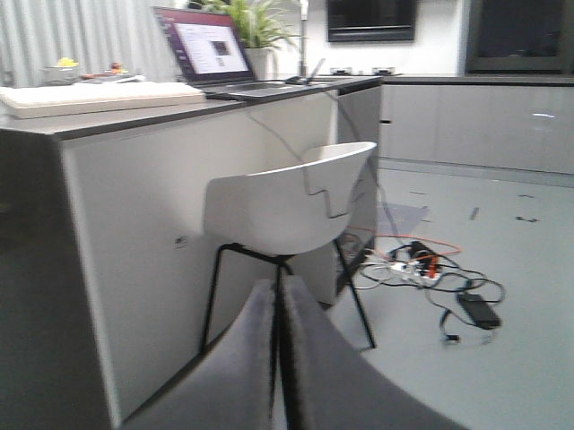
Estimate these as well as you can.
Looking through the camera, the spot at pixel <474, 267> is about 225 cm away.
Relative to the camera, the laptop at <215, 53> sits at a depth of 129 cm.
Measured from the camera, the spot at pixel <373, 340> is 166 cm away.
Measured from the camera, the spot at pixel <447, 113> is 378 cm away.
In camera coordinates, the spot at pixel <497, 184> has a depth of 362 cm.
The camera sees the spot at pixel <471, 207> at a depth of 310 cm.
